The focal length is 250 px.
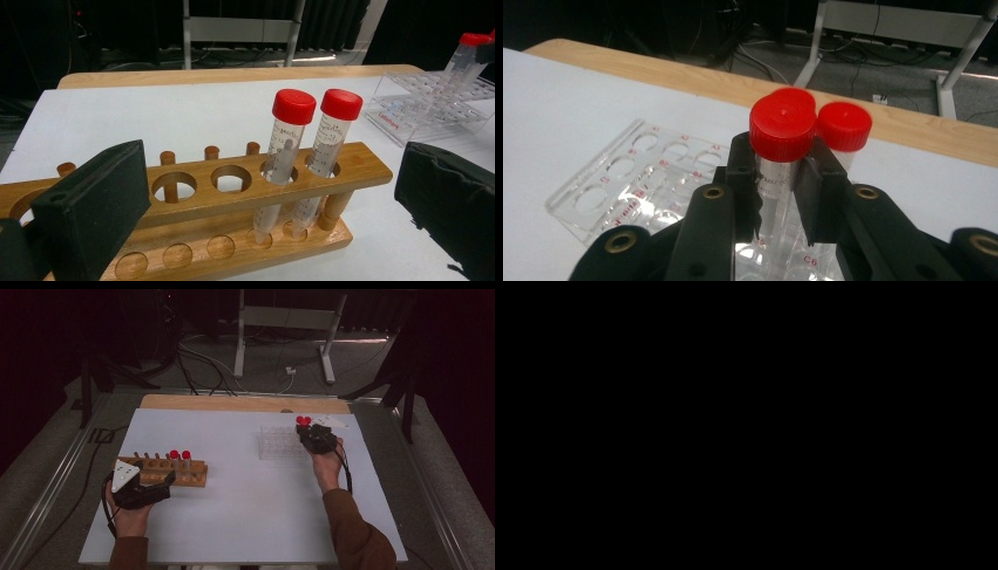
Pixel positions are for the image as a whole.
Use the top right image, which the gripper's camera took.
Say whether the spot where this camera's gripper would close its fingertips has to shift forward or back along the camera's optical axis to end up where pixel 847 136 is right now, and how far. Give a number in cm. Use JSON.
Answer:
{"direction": "back", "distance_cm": 1.8}

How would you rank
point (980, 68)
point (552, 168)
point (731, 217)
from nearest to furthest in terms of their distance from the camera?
point (731, 217) < point (552, 168) < point (980, 68)

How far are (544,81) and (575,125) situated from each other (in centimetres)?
13.1

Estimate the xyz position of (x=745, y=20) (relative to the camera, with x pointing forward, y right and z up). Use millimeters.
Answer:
(1843, -35, 869)

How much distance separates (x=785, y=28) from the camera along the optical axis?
147.4cm

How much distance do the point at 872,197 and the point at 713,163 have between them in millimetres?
105

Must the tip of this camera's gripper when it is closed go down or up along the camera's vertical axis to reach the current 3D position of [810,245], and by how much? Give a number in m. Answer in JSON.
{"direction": "down", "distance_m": 0.028}

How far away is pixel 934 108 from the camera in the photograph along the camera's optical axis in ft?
4.32

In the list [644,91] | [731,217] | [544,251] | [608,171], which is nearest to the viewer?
[731,217]

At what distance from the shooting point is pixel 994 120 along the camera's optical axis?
1.25 meters

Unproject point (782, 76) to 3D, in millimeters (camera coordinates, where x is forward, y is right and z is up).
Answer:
(1559, 200, 388)

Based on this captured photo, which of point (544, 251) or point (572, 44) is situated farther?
point (572, 44)

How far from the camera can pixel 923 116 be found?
32.8 cm

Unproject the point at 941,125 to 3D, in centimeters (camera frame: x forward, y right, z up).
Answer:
(31.6, 24.0, 1.8)

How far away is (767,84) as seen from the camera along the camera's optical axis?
0.38 metres

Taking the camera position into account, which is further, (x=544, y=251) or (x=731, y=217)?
(x=544, y=251)

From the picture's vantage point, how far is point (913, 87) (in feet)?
4.76

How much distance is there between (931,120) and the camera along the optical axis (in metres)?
0.32

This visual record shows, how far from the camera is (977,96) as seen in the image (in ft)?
4.53

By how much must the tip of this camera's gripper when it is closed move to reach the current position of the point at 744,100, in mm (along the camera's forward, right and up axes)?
(244, -17, 62)

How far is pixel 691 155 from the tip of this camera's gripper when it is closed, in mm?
68

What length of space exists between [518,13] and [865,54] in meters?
1.85

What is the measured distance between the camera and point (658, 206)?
138 millimetres

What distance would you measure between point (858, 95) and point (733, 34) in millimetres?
914

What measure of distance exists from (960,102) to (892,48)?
635mm

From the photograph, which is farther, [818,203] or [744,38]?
[744,38]

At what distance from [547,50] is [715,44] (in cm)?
114.6
